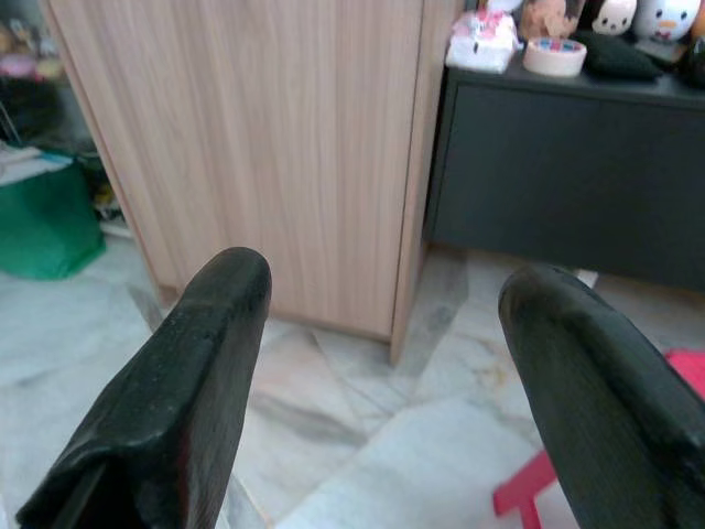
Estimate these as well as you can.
Q: What's the range from the camera to pixel (535, 226)?
Options: 423 mm | 861 mm
A: 861 mm
Q: What's the range from the camera to pixel (473, 397)?
Options: 1681 mm | 930 mm | 514 mm | 285 mm
A: 930 mm
Q: What's the range from the camera to pixel (596, 393)?
Options: 39 mm | 67 mm
A: 67 mm
Q: What's the range from the camera to pixel (588, 53)?
Options: 749 mm | 1309 mm
A: 749 mm
Q: What's the range from the camera to pixel (495, 479)?
Options: 1722 mm | 799 mm
A: 799 mm
Q: What's the range from the camera to pixel (528, 21)?
Options: 1825 mm | 839 mm
A: 839 mm
Q: Tell me the distance from the viewpoint to pixel (210, 55).
Options: 1226 mm | 631 mm
A: 631 mm
Q: What's the spatial distance between pixel (473, 397) and pixel (210, 55)?
Options: 790 mm | 121 mm | 423 mm | 226 mm
A: 790 mm
